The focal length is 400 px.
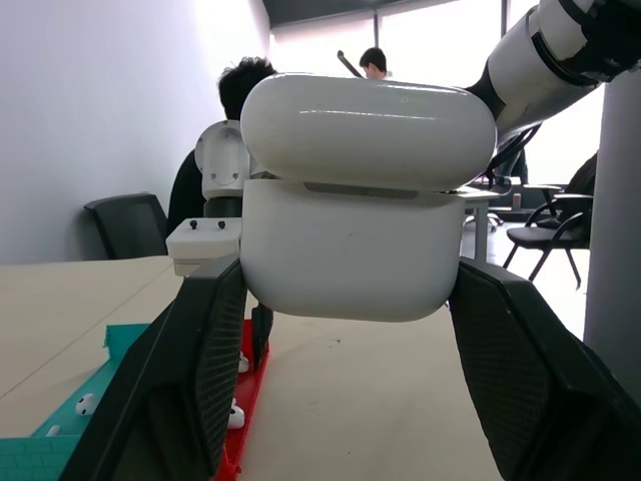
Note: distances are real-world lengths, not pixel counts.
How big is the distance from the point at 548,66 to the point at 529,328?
0.27 metres

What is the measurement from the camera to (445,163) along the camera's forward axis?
0.253ft

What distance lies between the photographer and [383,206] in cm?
8.6

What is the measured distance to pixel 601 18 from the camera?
0.762ft

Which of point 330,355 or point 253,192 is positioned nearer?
point 253,192

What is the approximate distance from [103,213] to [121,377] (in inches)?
42.95

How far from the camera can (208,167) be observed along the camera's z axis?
0.30 m

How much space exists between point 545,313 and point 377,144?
0.138 feet

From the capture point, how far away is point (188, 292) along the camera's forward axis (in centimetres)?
7.5

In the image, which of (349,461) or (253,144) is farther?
(349,461)

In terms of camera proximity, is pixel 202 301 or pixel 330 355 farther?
pixel 330 355

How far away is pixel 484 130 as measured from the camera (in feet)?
0.25

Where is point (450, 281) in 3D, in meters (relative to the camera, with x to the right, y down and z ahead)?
(0.029, 0.008, 0.088)

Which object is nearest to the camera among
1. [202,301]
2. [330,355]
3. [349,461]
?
[202,301]

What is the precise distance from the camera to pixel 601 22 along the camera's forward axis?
0.765 feet

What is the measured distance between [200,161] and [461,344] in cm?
26.7

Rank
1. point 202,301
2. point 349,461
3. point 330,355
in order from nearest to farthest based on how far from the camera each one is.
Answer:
point 202,301 < point 349,461 < point 330,355

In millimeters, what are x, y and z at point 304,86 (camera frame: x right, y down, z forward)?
(-3, -31, 77)

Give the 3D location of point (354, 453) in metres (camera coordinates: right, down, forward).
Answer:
(0.023, 0.141, 0.264)

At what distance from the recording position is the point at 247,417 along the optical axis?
290mm

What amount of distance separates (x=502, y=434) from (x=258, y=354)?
0.970 ft

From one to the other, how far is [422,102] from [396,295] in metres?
0.04

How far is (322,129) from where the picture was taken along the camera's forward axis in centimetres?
7.5
